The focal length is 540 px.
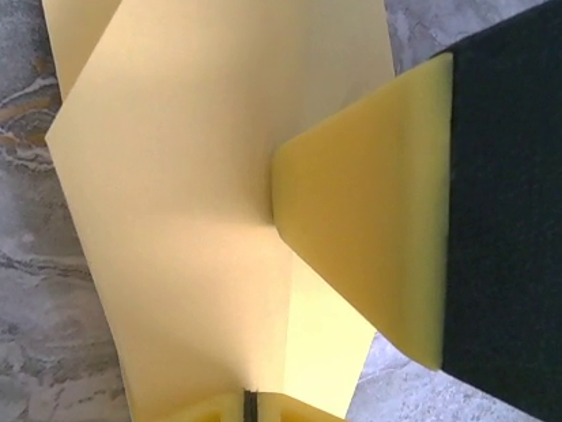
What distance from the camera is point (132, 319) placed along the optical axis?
9.2cm

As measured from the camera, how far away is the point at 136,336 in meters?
0.093

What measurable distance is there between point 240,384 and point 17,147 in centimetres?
5.8

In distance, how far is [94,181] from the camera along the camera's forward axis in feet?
0.287

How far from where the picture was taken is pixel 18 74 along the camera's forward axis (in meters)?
0.083

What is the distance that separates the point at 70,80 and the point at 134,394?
0.056 m

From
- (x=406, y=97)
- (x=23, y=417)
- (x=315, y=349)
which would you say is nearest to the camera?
(x=406, y=97)

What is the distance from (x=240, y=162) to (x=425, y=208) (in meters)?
0.046

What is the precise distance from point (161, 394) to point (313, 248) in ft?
0.132

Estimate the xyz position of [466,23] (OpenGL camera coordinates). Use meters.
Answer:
(0.058, 0.059, -0.173)

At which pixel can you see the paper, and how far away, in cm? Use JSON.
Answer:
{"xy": [193, 155], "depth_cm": 9.5}

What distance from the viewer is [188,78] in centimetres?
9.6

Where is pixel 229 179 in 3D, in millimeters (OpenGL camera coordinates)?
(-10, 6, -98)

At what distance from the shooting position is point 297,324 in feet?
0.351

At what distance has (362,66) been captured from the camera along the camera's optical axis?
0.416ft

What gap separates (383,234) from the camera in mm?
67

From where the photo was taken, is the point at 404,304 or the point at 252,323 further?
the point at 252,323

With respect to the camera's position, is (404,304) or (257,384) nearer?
(404,304)
